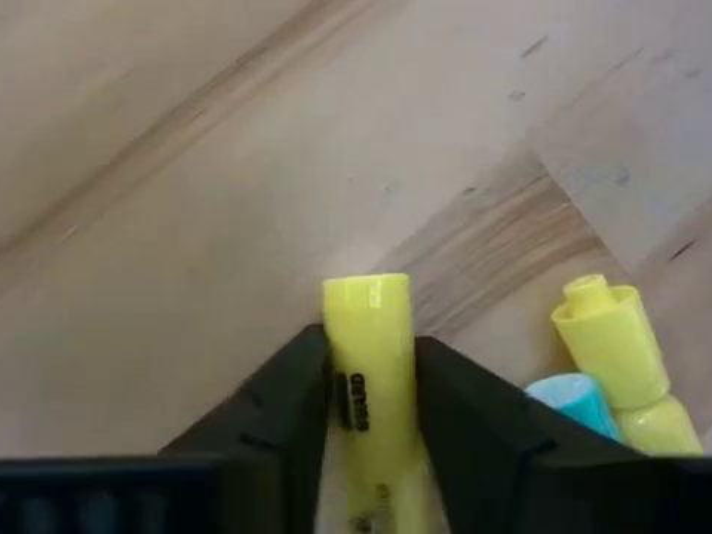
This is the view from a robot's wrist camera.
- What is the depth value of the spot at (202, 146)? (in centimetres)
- Roughly 9.2 centimetres.
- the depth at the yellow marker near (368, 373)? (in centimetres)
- Looks like 8.8 centimetres.
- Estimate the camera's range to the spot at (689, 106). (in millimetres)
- The camera is 114 millimetres from the spot at (689, 106).
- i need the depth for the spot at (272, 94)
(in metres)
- I'd estimate 0.095 metres.
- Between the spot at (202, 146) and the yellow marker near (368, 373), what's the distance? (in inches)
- Somewhere around 2.1 inches.
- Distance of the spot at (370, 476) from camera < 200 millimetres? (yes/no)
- yes
